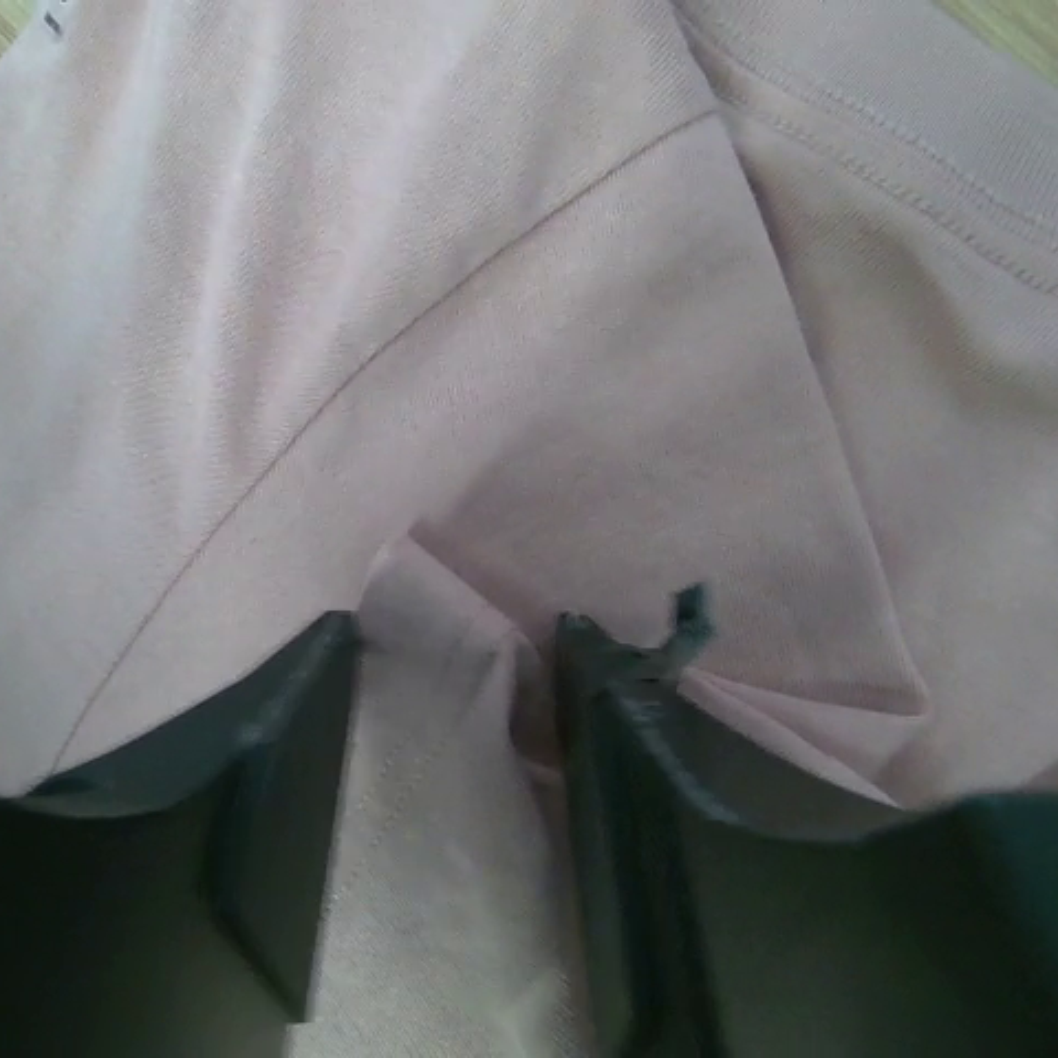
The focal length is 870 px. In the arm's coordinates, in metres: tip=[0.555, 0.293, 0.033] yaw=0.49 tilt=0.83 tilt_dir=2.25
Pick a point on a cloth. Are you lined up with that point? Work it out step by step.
Cloth: pixel (629, 298)
Spot straight below the gripper: (452, 632)
Gap right in the picture ≈ 0.029 m
Gap up in the picture ≈ 0.056 m
Picture right, in the arm's axes = (cos(yaw), sin(yaw)) = (cos(0.49), sin(0.49)) = (0.882, 0.471)
Picture up, in the arm's axes = (-sin(yaw), cos(yaw)) = (-0.471, 0.882)
Move = gap right * picture right + gap up * picture up = 0.029 * (0.882, 0.471) + 0.056 * (-0.471, 0.882) = (-0.001, 0.063) m
Goal = tip + move = (0.555, 0.293) + (-0.001, 0.063) = (0.554, 0.356) m
Length of the move = sqrt((-0.001)^2 + 0.063^2) = 0.063 m
Lined up (within 0.02 m)? 0.063 >= 0.02, so no
